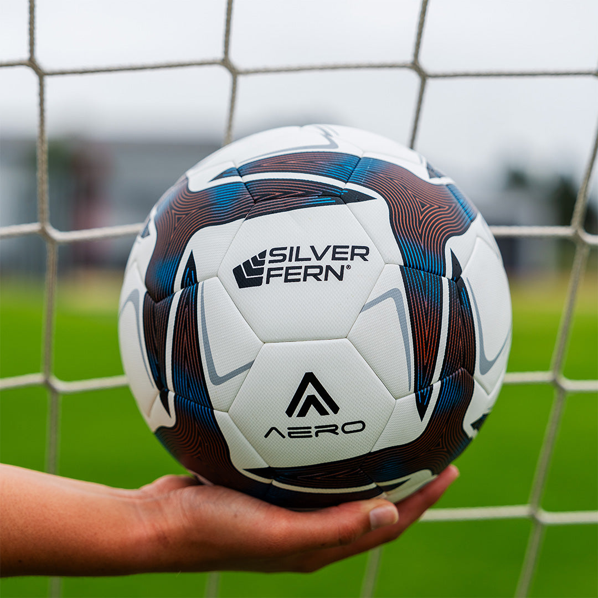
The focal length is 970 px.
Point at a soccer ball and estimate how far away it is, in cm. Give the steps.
Position in the image: (315, 319)
Edges: (121, 295), (507, 343)
Span in the image = √((507 - 121)² + (343 - 295)²) = 389 px
True span ≈ 21.8 cm
Distance from the camera = focal length × true span / span in the image = 970 × 21.8 / 389 = 54.4 cm
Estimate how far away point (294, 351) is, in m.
0.524
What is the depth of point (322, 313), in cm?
52.4
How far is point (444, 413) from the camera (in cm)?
55.2
